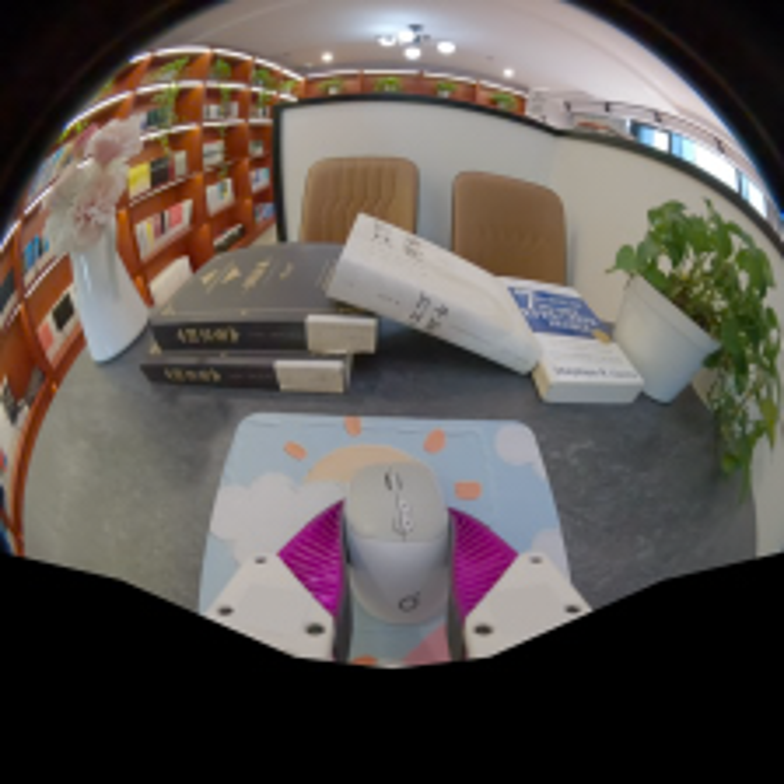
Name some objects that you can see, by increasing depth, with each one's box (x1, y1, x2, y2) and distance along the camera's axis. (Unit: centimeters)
1. light blue mouse pad: [200, 413, 570, 665]; 21.1 cm
2. white book: [326, 214, 539, 374]; 23.0 cm
3. thick dark gray book: [140, 343, 354, 392]; 24.9 cm
4. thick dark gray book: [150, 245, 378, 354]; 25.3 cm
5. white book: [500, 276, 644, 402]; 27.4 cm
6. brown chair: [452, 172, 567, 284]; 75.6 cm
7. brown chair: [301, 158, 420, 245]; 89.7 cm

